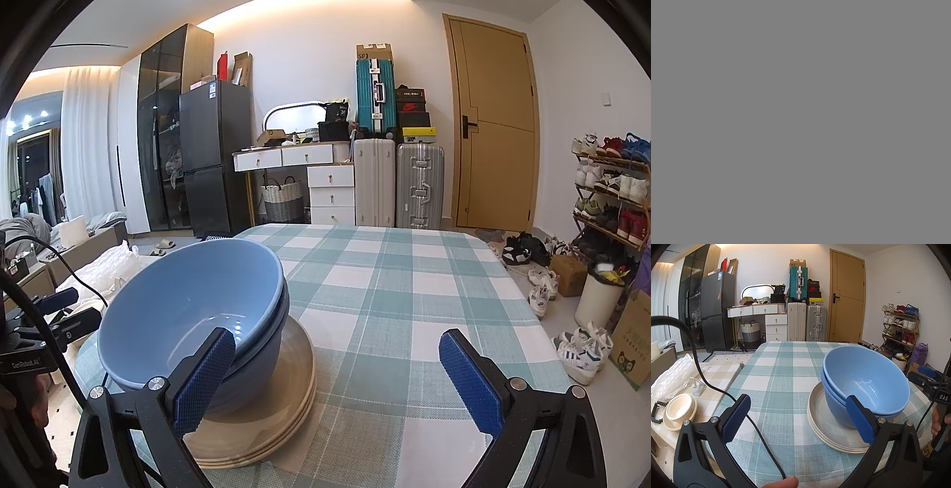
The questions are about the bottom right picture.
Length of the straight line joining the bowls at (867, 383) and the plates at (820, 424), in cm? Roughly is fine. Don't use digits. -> fourteen centimetres
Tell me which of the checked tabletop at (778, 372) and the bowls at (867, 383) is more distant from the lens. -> the checked tabletop
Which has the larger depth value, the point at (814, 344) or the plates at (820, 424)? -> the point at (814, 344)
